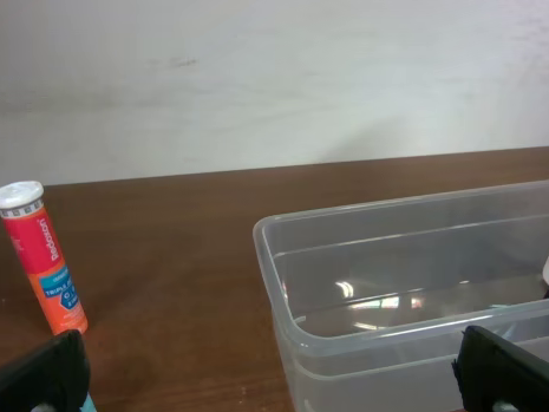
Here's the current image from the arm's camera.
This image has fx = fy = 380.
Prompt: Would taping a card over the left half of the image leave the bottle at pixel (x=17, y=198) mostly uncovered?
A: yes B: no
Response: B

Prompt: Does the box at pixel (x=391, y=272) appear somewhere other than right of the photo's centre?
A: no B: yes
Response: A

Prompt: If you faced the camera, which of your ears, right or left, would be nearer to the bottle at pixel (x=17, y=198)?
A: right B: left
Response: A

